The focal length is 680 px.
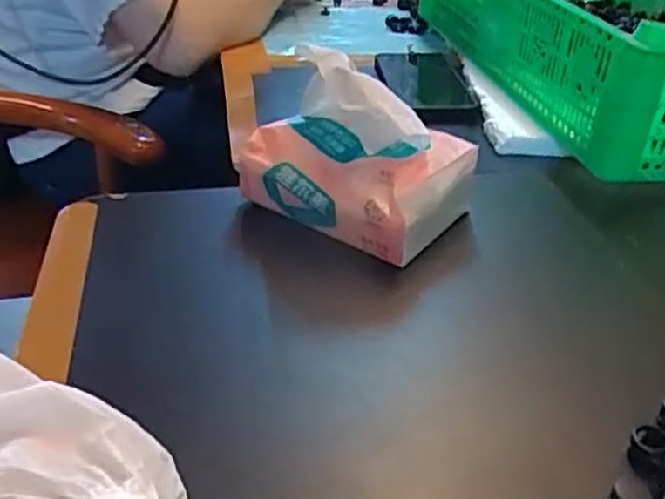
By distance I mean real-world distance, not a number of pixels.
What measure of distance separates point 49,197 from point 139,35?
315mm

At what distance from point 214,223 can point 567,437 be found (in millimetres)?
303

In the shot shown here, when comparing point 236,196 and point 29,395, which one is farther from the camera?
point 236,196

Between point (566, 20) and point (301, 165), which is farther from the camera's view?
point (566, 20)

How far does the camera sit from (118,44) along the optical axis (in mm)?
792

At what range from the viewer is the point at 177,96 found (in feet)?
3.037

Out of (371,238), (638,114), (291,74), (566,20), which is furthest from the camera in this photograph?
(291,74)

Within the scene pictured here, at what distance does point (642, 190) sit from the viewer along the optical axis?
1.688ft

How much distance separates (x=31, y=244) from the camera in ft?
3.446

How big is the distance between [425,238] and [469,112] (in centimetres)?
22.6

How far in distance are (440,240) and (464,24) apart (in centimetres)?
39.0

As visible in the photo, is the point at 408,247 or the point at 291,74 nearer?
the point at 408,247

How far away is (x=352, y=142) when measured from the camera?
43.5 cm

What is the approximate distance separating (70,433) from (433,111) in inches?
17.14

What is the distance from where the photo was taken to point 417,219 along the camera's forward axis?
1.369 ft

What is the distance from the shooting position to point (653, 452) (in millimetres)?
298

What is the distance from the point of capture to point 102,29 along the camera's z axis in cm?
76.4

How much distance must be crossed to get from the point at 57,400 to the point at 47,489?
43 millimetres

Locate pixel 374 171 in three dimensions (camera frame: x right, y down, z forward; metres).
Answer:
(0.026, -0.049, 0.427)

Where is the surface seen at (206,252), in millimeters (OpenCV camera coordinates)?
(-94, 2, 516)

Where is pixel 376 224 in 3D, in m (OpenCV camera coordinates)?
(0.027, -0.015, 0.413)

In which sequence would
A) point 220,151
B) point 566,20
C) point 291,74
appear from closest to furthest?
1. point 566,20
2. point 291,74
3. point 220,151

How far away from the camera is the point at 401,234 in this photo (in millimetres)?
411
